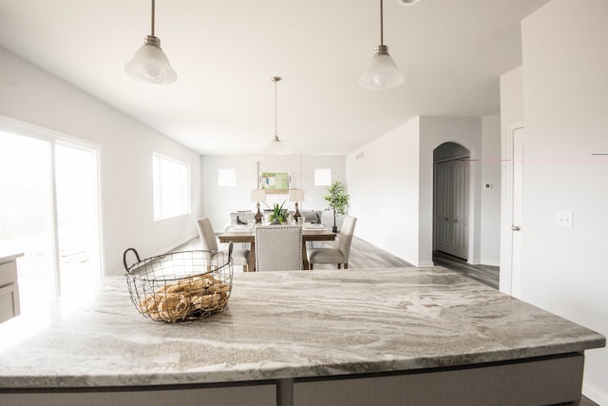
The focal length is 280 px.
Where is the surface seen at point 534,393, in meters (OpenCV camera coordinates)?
(0.63, 0.52, 0.76)

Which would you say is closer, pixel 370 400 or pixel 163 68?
pixel 370 400

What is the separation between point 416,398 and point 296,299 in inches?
19.5

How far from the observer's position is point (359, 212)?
8180 millimetres

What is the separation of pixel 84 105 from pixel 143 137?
1.64m

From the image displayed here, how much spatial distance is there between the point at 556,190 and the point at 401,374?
1.96 metres

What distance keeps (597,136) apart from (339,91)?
8.27 feet

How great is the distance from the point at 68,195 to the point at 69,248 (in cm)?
64

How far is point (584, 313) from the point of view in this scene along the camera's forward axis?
69.0 inches

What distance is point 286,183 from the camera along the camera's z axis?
9352mm

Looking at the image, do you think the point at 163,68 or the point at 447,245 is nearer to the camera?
the point at 163,68

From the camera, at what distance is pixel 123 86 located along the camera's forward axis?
3.34m

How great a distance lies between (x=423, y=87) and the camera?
347cm

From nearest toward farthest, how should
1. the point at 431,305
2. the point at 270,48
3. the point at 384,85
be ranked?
the point at 431,305
the point at 384,85
the point at 270,48

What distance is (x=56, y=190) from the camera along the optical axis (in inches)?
122

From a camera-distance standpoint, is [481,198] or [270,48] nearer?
[270,48]

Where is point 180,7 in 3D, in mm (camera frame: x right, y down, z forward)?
(-870, -1374, 1967)

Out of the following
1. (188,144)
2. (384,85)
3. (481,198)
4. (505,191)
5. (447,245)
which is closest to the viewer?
(384,85)

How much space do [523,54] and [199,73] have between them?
298 cm

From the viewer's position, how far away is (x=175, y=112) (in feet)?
14.6

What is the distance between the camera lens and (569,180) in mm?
1823

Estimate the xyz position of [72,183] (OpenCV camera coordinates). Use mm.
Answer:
(-2851, -246, 3453)

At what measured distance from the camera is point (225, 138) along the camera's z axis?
257 inches
